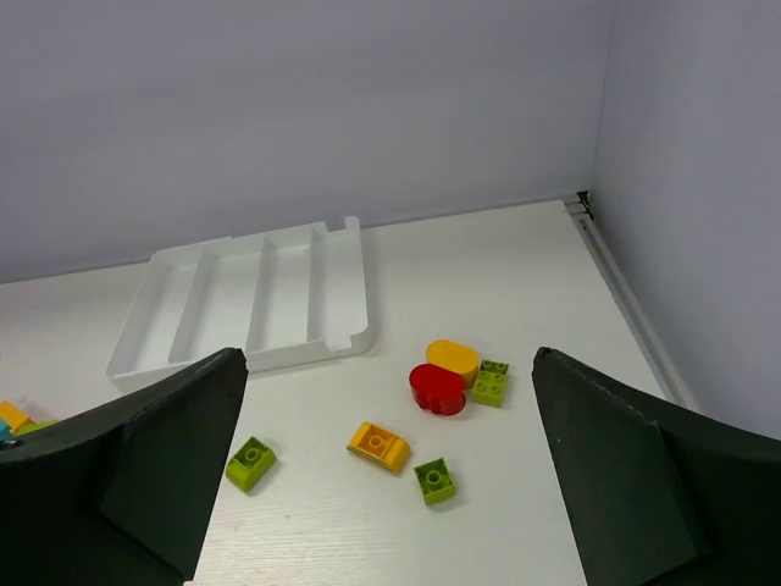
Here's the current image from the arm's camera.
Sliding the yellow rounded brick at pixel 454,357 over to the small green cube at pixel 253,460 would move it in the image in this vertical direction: down.
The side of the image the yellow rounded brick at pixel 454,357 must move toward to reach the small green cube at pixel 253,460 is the left.
